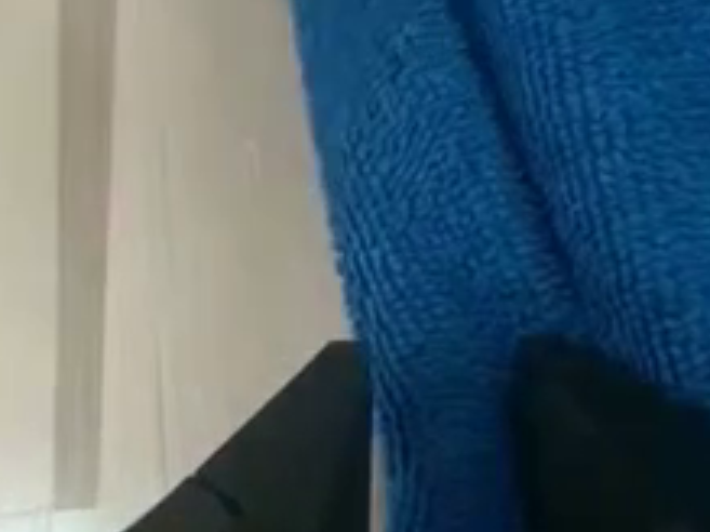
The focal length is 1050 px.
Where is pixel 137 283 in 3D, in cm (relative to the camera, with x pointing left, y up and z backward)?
(3.1, -0.2, -15.2)

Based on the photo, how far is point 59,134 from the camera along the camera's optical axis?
0.169 meters

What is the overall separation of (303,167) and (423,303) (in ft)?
0.117

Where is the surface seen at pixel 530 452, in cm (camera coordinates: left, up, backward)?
(-1.7, -1.8, -10.3)

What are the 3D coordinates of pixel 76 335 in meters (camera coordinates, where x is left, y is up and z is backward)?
(0.041, -0.010, -0.156)

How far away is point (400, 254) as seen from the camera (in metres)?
0.115

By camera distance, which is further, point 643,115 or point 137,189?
point 137,189

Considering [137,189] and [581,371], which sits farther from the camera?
[137,189]

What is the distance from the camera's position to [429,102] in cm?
11.9

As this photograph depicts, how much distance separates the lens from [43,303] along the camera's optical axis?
0.528ft

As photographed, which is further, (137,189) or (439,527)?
(137,189)

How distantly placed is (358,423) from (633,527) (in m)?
0.023

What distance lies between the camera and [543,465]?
0.325 ft

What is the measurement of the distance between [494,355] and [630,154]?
25 millimetres

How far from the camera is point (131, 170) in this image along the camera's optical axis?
0.158m

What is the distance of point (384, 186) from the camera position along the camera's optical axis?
118 mm

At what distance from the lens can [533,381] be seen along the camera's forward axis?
101 millimetres

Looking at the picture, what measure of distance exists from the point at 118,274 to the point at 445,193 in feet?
0.196

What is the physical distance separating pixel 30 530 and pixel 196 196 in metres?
0.053

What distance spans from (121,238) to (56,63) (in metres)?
0.038

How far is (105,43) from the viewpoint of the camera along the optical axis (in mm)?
169
